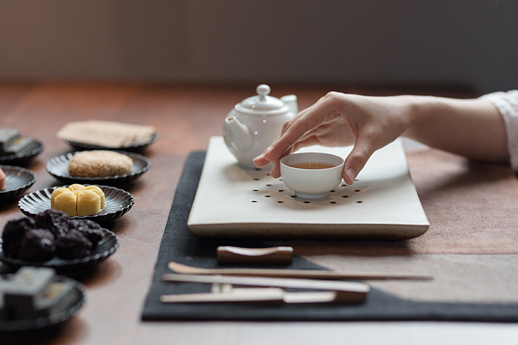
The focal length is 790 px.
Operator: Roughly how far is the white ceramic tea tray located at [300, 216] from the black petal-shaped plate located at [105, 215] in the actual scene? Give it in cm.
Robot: About 18.4 centimetres apart.
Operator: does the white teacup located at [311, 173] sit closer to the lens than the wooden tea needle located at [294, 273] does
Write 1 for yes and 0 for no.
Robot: 0
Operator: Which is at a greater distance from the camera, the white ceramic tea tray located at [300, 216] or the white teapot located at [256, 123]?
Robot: That's the white teapot.
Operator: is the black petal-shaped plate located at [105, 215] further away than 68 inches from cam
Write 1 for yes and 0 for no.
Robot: 0
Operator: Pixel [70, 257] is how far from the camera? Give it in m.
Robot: Around 0.653 metres.
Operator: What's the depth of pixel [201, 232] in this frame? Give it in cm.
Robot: The camera is 71.4 centimetres from pixel [201, 232].
